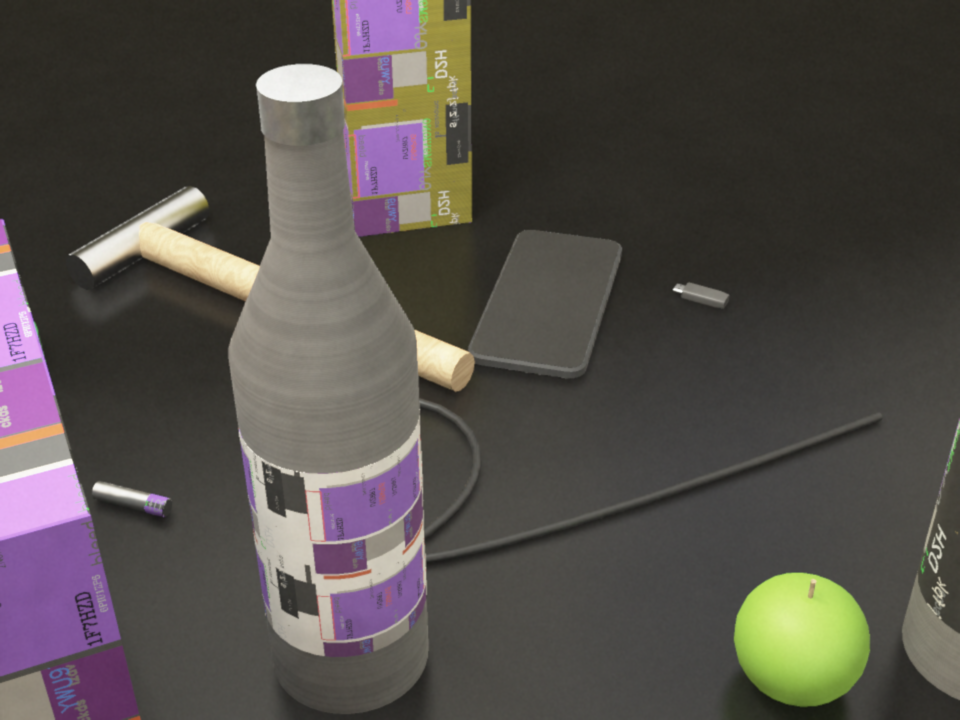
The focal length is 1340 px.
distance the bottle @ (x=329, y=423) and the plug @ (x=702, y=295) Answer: Estimated: 42.7 centimetres.
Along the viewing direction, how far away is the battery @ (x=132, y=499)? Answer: Estimated at 72.8 centimetres.
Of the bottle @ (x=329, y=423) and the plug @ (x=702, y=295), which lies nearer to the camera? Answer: The bottle, it seems.
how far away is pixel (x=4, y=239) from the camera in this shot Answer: Around 59.9 centimetres.
